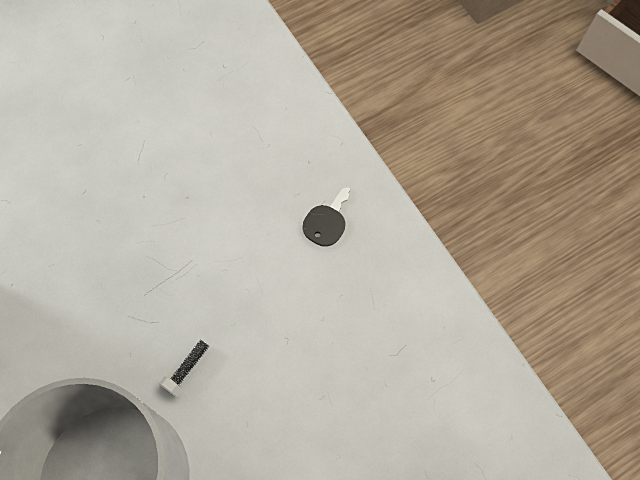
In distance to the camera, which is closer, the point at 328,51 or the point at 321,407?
the point at 321,407

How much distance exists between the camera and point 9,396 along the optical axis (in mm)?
440

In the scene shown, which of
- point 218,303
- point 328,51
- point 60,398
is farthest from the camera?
point 328,51

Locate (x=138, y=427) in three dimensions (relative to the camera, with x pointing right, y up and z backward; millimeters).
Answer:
(-106, -110, -431)

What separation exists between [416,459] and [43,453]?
21.4 centimetres

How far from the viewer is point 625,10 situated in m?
1.320

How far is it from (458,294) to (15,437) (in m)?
0.268

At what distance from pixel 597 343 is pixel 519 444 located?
0.749 m

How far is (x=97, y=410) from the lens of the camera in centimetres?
43.4

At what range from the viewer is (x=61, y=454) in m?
0.424

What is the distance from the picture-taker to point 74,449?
1.396ft

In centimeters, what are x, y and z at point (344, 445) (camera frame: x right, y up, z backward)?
(1.4, -12.1, -43.3)

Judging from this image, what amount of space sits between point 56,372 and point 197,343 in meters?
0.087

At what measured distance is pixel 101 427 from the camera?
16.94 inches

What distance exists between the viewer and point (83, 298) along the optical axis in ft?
1.517

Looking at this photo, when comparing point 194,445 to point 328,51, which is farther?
point 328,51

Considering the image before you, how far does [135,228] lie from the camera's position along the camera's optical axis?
1.575 ft
